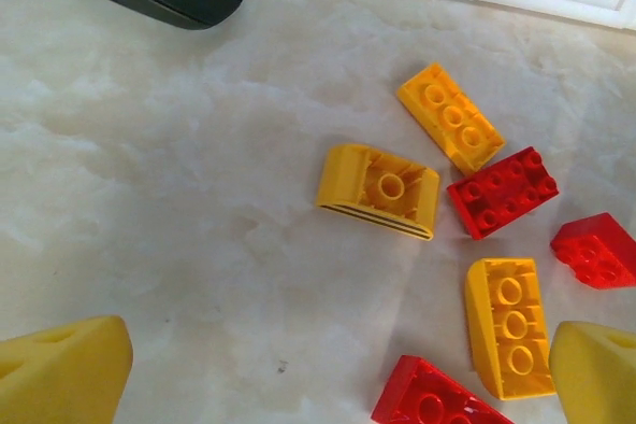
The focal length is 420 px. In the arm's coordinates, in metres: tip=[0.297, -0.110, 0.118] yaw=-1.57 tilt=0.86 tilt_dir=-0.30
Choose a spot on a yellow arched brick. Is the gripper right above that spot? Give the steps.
Yellow arched brick: pixel (378, 188)
Spot straight below the gripper: (262, 341)
Offset right in the picture ≈ 0.047 m
Offset up in the picture ≈ 0.070 m
Picture right, in the arm's axes = (cos(yaw), sin(yaw)) = (cos(-1.57), sin(-1.57)) = (0.001, -1.000)
Picture up, in the arm's axes = (-sin(yaw), cos(yaw)) = (1.000, 0.001)
Move = offset right × picture right + offset up × picture up = 0.047 × (0.001, -1.000) + 0.070 × (1.000, 0.001) = (0.070, -0.047) m
New position = tip + move = (0.297, -0.110) + (0.070, -0.047) = (0.367, -0.157) m
Length of the move = √(0.070² + (-0.047)²) = 0.084 m
Lined up (within 0.02 m)? 0.084 ≥ 0.02, so no
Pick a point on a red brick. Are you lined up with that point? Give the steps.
Red brick: pixel (446, 409)
Spot straight below the gripper: (262, 341)
Offset right in the picture ≈ 0.077 m
Offset up in the picture ≈ -0.027 m
Picture right, in the arm's axes = (cos(yaw), sin(yaw)) = (cos(-1.57), sin(-1.57)) = (0.001, -1.000)
Picture up, in the arm's axes = (-sin(yaw), cos(yaw)) = (1.000, 0.001)
Move = offset right × picture right + offset up × picture up = 0.077 × (0.001, -1.000) + (-0.027) × (1.000, 0.001) = (-0.027, -0.077) m
New position = tip + move = (0.297, -0.110) + (-0.027, -0.077) = (0.270, -0.187) m
Length of the move = √((-0.027)² + (-0.077)²) = 0.082 m
Lined up (within 0.02 m)? 0.082 ≥ 0.02, so no
